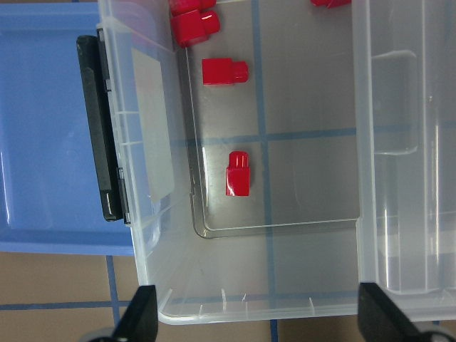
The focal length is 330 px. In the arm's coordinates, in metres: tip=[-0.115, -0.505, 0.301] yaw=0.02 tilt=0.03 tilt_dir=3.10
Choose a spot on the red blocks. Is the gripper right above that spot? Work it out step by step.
Red blocks: pixel (239, 173)
Spot straight below the gripper: (248, 192)
Gap right in the image ≈ -0.011 m
Gap up in the image ≈ 0.026 m
Image right, in the arm's axes = (cos(yaw), sin(yaw)) = (cos(0.02), sin(0.02)) = (1.000, 0.020)
Image up, in the arm's axes = (-sin(yaw), cos(yaw)) = (-0.020, 1.000)
Move = gap right × image right + gap up × image up = -0.011 × (1.000, 0.020) + 0.026 × (-0.020, 1.000) = (-0.012, 0.026) m
Goal = tip + move = (-0.115, -0.505) + (-0.012, 0.026) = (-0.127, -0.479) m
Distance to move = √((-0.012)² + 0.026²) = 0.029 m
Lined up (within 0.02 m)? 0.029 ≥ 0.02, so no
